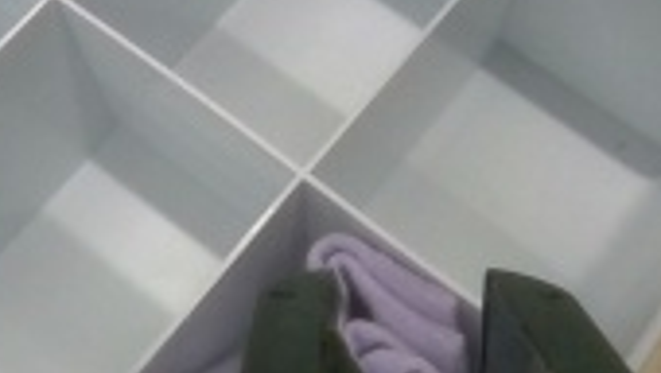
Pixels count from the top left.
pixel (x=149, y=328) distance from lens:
19.7 centimeters
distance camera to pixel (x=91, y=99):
19.7 centimeters
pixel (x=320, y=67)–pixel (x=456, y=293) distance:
10.2 centimeters
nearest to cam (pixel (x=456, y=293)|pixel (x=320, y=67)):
pixel (x=456, y=293)
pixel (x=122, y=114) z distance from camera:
20.5 centimeters
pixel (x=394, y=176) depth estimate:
21.0 centimeters
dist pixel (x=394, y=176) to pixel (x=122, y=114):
6.7 centimeters
